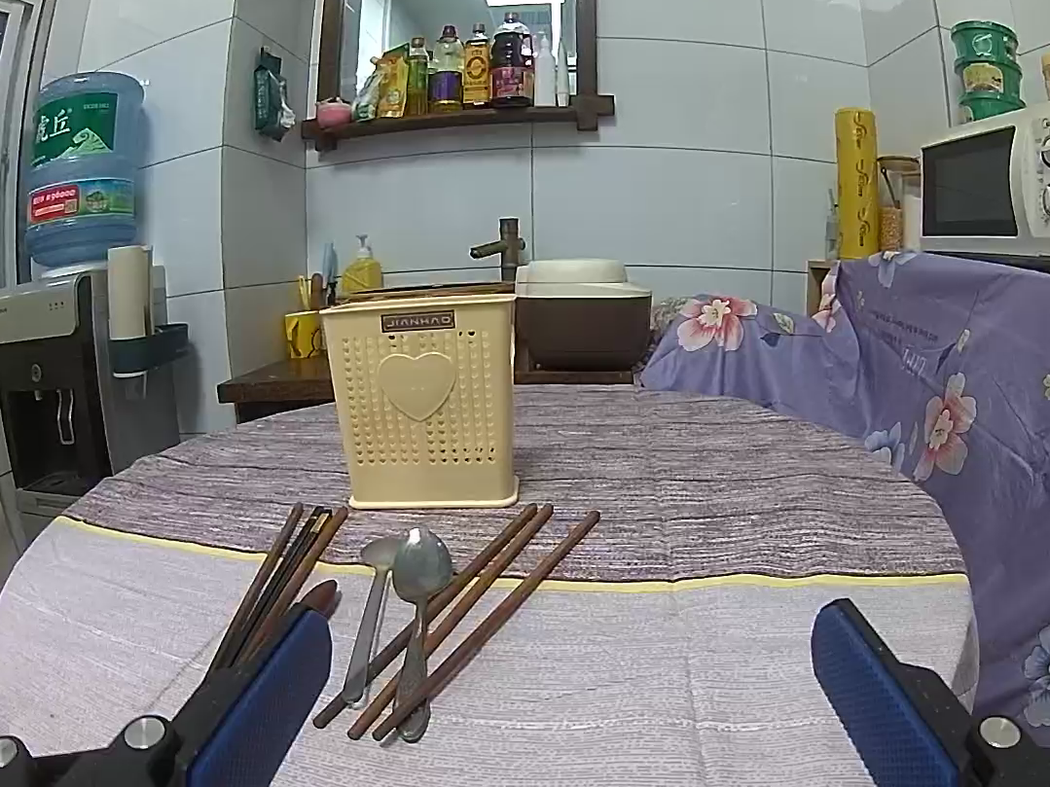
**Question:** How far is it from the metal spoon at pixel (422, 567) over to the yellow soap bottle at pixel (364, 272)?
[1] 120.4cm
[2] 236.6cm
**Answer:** [1]

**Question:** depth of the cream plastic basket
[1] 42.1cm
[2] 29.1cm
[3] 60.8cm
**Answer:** [1]

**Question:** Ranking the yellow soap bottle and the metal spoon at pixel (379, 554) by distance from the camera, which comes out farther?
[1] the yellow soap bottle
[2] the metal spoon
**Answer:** [1]

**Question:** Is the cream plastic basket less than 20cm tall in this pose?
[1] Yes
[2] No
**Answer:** [1]

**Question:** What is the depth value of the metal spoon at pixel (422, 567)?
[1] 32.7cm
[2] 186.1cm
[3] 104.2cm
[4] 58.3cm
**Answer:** [1]

